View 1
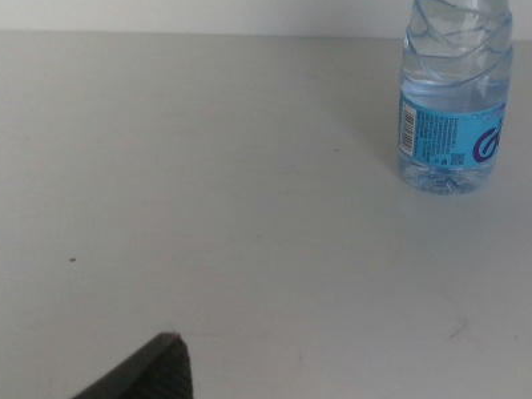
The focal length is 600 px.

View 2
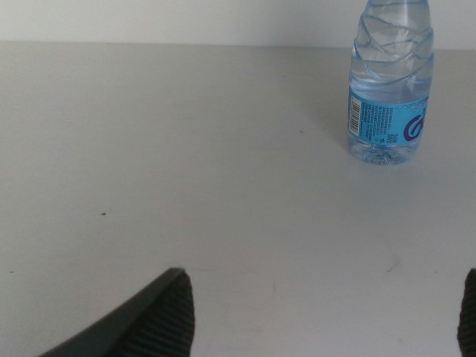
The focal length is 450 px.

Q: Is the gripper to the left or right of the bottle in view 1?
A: Left
